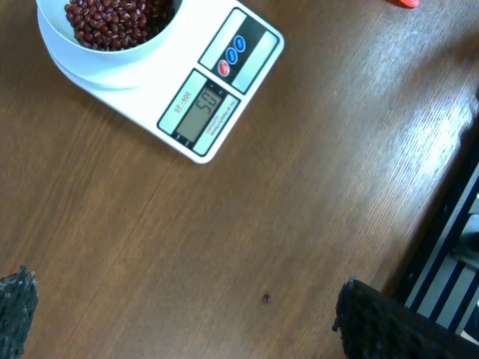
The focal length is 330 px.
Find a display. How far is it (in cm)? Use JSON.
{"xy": [208, 100], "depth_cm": 31.2}
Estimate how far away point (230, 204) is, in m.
0.326
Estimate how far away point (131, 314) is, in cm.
31.9
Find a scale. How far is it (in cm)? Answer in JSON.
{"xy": [182, 88], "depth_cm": 30.9}
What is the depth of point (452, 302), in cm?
30.8
